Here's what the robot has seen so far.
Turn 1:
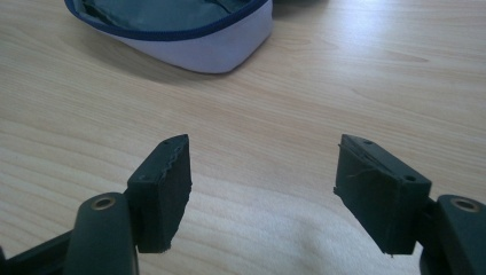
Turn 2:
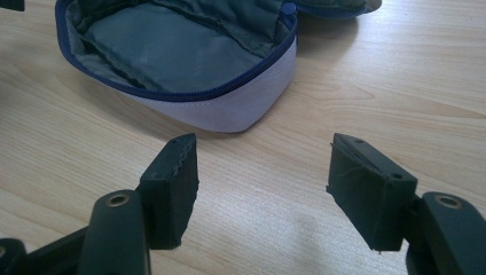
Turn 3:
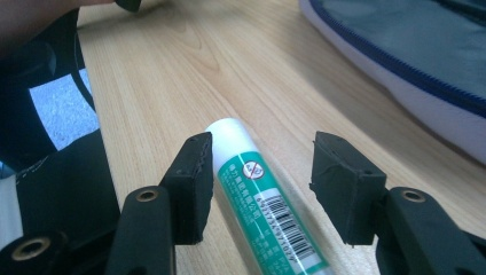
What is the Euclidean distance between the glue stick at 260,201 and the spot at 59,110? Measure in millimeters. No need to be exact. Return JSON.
{"answer_mm": 1462}

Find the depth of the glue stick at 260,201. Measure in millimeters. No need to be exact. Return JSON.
{"answer_mm": 102}

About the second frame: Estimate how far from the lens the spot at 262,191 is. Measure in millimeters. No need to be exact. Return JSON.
{"answer_mm": 155}

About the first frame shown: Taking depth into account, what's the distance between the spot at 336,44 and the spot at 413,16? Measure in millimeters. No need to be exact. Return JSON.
{"answer_mm": 90}

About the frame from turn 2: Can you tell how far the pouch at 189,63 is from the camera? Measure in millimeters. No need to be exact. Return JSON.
{"answer_mm": 217}

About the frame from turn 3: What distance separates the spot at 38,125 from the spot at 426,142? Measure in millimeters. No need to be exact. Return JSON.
{"answer_mm": 442}

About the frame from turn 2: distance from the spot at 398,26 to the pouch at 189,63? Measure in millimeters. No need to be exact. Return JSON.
{"answer_mm": 196}

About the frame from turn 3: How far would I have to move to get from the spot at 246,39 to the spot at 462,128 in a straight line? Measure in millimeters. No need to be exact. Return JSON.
{"answer_mm": 169}

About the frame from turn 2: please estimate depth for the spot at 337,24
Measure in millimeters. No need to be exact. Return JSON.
{"answer_mm": 240}

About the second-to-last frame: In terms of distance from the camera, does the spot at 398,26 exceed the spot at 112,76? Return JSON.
{"answer": true}

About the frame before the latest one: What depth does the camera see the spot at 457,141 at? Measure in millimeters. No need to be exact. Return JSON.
{"answer_mm": 161}

